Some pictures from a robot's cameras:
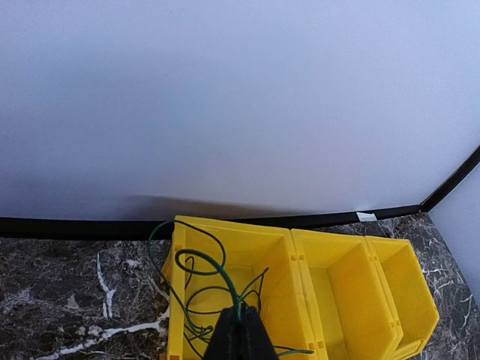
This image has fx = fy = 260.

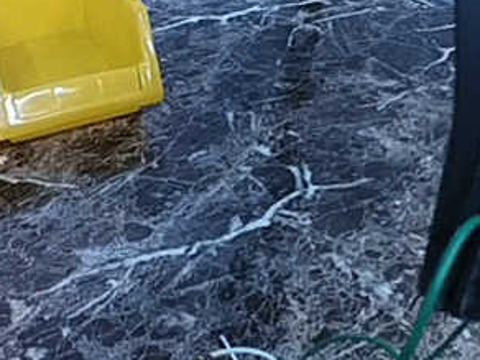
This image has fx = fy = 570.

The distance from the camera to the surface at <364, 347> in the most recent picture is 28 cm.
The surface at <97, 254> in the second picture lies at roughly 32 cm from the camera.
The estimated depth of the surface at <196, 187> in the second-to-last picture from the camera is 29 cm.
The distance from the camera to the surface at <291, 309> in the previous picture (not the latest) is 21 cm.
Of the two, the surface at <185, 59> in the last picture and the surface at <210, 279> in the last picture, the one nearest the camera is the surface at <210, 279> in the last picture.
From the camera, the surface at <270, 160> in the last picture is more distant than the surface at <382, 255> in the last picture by 6 cm.
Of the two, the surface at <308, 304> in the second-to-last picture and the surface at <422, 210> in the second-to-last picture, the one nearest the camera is the surface at <308, 304> in the second-to-last picture.
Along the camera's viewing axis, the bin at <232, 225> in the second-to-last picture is 24 cm out.
